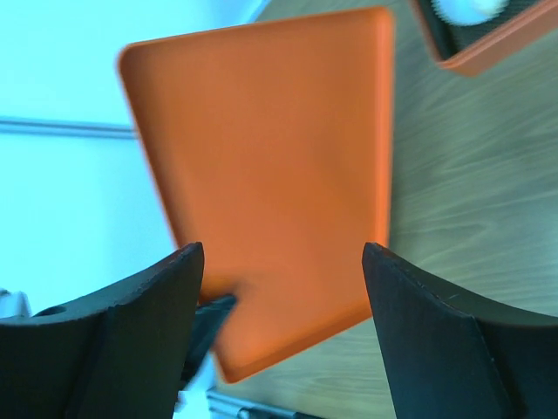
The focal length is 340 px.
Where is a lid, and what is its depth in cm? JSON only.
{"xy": [269, 149], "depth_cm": 27.7}
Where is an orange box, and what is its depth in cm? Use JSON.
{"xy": [488, 44], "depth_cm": 30.7}
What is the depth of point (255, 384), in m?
0.752
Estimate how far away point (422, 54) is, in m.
0.385
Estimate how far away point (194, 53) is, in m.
0.233
